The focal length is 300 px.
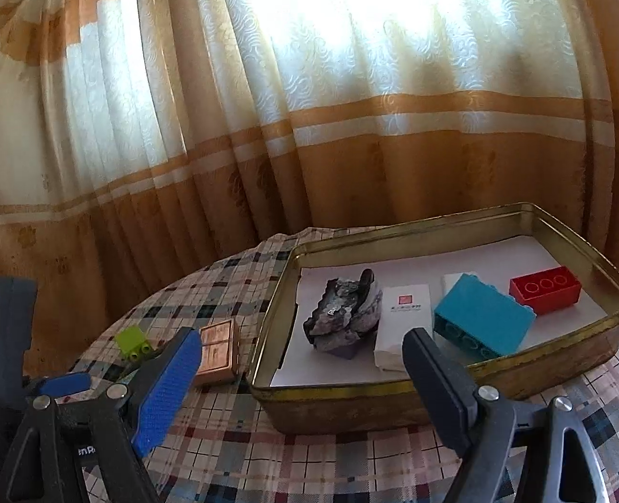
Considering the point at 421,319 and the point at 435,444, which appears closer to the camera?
the point at 435,444

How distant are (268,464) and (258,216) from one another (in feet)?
1.800

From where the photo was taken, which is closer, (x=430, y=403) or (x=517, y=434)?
(x=517, y=434)

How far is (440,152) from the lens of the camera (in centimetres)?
44.6

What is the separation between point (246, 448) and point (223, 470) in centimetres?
2.4

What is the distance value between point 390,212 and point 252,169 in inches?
11.85

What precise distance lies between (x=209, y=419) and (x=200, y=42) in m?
0.662

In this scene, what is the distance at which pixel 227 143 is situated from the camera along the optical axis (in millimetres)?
580

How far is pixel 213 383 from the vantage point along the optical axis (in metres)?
0.227

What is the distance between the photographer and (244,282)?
0.373 meters

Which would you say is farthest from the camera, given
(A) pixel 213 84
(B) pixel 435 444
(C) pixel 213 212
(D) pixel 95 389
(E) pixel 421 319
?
(C) pixel 213 212

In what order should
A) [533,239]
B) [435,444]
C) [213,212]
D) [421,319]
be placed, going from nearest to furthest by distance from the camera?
[435,444], [421,319], [533,239], [213,212]

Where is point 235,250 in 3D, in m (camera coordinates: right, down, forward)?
(-0.172, -0.003, 0.675)

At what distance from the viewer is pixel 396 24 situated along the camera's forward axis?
0.365 m

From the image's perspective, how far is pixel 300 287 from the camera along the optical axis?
32.0 cm

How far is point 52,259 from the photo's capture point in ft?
2.581

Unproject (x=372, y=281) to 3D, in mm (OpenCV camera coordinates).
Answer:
(45, 22, 209)

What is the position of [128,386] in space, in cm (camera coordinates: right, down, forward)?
(-5.4, 4.1, 6.9)

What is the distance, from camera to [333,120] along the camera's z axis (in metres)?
0.490

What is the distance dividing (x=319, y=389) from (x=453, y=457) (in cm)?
9.7

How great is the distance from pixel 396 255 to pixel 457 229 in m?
0.077

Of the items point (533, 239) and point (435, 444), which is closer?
point (435, 444)

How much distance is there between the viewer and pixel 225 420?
193mm
